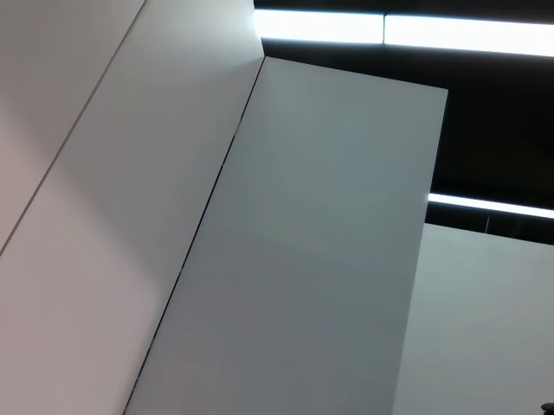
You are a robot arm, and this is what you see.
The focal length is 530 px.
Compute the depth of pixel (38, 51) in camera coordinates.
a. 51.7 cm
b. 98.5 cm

a

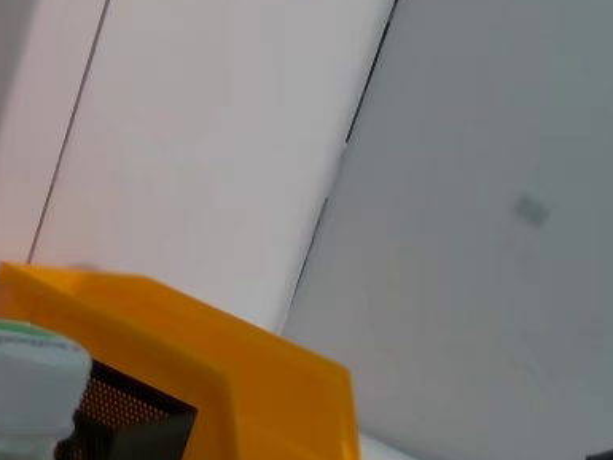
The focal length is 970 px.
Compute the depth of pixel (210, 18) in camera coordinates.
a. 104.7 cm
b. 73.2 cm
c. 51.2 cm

b

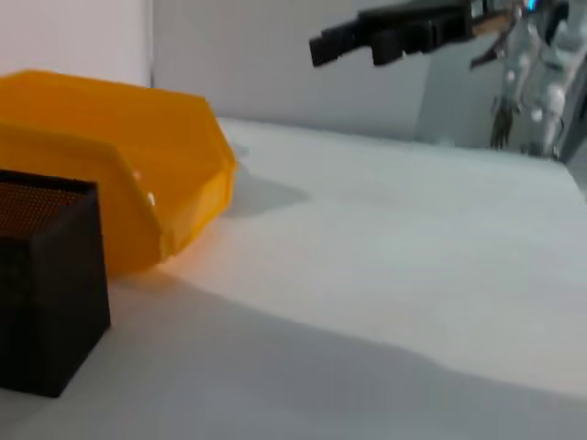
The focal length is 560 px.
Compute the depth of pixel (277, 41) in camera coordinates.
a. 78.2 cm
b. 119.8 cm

a

